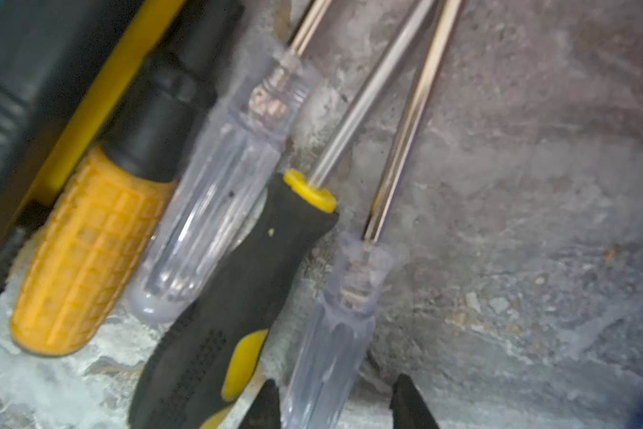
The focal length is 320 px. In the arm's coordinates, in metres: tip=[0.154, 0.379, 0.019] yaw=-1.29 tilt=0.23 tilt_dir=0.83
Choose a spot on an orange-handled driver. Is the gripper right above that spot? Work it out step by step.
Orange-handled driver: at (86, 255)
Where the gripper would land: (326, 397)
Error right in the image ≈ -0.053 m
Error up in the image ≈ 0.046 m
Image right, in the arm's axes = (cos(yaw), sin(yaw)) = (cos(-1.29), sin(-1.29)) = (0.277, -0.961)
Image up, in the arm's axes = (-sin(yaw), cos(yaw)) = (0.961, 0.277)
Move = error right · image right + error up · image up = -0.053 · (0.277, -0.961) + 0.046 · (0.961, 0.277) = (0.030, 0.064) m
New position = tip + move = (0.154, 0.379) + (0.030, 0.064) = (0.184, 0.443) m
Length of the move = √(0.030² + 0.064²) = 0.071 m
Lined up (within 0.02 m)? 0.071 ≥ 0.02, so no
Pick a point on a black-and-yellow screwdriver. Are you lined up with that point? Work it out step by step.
Black-and-yellow screwdriver: at (216, 329)
Where the gripper would land: (326, 397)
Error right in the image ≈ -0.025 m
Error up in the image ≈ 0.029 m
Image right, in the arm's axes = (cos(yaw), sin(yaw)) = (cos(-1.29), sin(-1.29)) = (0.277, -0.961)
Image up, in the arm's axes = (-sin(yaw), cos(yaw)) = (0.961, 0.277)
Move = error right · image right + error up · image up = -0.025 · (0.277, -0.961) + 0.029 · (0.961, 0.277) = (0.021, 0.032) m
New position = tip + move = (0.154, 0.379) + (0.021, 0.032) = (0.175, 0.411) m
Length of the move = √(0.021² + 0.032²) = 0.038 m
Lined up (within 0.02 m)? 0.038 ≥ 0.02, so no
